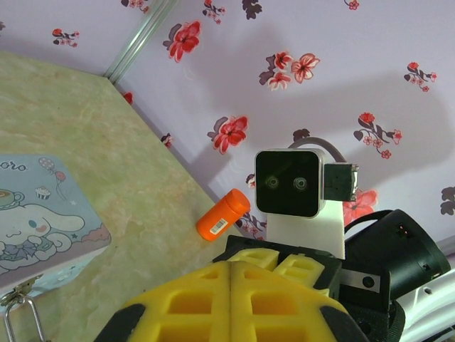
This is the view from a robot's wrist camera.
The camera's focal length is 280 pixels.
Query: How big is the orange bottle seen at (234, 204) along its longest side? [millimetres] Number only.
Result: 118
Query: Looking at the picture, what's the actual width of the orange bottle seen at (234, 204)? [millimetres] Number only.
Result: 48
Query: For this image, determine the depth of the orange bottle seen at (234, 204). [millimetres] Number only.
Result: 528
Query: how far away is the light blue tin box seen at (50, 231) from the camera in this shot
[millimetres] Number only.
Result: 253
